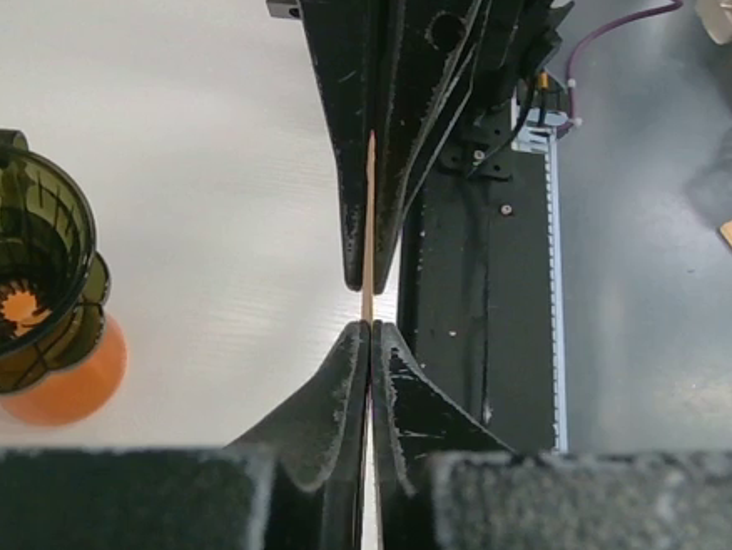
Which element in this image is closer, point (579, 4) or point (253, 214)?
point (253, 214)

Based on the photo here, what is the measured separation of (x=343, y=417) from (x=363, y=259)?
0.102 meters

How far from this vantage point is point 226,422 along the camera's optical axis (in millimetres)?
471

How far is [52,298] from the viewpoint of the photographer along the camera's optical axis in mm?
327

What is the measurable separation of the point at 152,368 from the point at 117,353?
0.095 feet

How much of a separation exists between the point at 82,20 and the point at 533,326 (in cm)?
47.9

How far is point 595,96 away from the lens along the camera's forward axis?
660 mm

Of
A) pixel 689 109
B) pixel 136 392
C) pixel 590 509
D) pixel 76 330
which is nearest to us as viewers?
pixel 590 509

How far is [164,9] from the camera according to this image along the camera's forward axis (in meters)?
0.601

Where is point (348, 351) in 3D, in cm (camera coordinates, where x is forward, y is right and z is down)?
(12.4, -0.3, 1.4)

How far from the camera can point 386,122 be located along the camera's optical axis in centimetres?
16.3

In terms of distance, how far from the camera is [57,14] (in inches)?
22.69

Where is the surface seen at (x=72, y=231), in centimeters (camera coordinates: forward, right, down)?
(30.6, -13.7, -2.1)

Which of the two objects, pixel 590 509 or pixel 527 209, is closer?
pixel 590 509

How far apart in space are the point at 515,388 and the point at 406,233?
15.7 centimetres

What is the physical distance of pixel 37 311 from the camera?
0.341 m

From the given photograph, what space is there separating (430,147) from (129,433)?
0.354m

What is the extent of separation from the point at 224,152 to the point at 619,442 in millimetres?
402

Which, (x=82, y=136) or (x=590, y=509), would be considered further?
(x=82, y=136)

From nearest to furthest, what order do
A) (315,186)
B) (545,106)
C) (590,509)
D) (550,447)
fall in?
(590,509), (550,447), (315,186), (545,106)

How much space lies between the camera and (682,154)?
0.653 meters

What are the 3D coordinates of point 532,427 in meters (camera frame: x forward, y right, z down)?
(0.510, 0.130, 0.118)

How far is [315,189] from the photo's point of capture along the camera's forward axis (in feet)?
1.827
